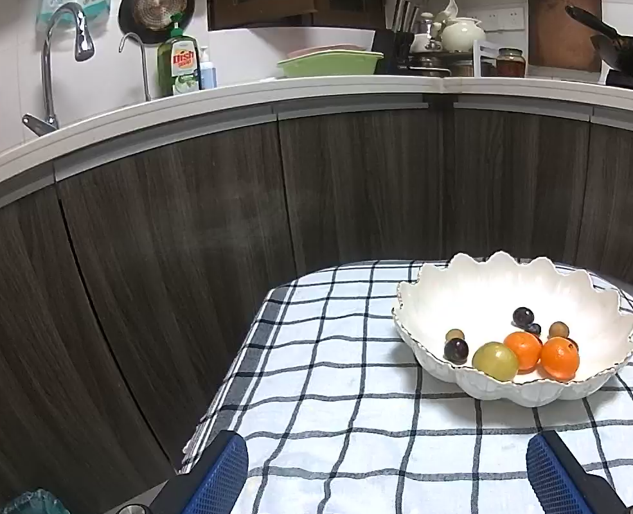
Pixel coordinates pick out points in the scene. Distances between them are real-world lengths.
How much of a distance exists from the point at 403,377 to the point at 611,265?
0.553 meters

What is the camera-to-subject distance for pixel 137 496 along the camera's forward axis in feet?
2.246

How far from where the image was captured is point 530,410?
1.069 feet

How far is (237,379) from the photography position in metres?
0.433

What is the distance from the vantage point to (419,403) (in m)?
0.367

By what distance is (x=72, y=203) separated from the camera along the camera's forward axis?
0.530 metres

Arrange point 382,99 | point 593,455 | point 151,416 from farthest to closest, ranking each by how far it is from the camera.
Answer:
point 382,99 > point 151,416 > point 593,455

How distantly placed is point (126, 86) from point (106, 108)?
0.080 meters

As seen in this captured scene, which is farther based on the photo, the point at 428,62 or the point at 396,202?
the point at 428,62

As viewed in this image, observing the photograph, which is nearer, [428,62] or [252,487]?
[252,487]

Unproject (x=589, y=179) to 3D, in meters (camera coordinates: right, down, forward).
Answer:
(0.518, -0.177, 0.629)

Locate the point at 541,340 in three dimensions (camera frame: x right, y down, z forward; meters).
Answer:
(0.258, 0.091, 0.394)

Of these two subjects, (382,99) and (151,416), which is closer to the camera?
(151,416)

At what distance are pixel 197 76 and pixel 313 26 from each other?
0.525 m

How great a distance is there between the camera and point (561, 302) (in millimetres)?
449

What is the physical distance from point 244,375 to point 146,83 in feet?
2.866

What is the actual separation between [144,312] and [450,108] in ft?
2.616

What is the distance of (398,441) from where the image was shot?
12.71 inches

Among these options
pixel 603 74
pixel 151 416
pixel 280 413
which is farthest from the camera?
pixel 603 74

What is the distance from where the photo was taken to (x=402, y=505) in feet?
0.830

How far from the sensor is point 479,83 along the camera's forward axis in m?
0.764

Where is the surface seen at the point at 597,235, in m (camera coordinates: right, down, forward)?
(0.550, -0.067, 0.644)

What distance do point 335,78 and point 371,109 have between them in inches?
4.86
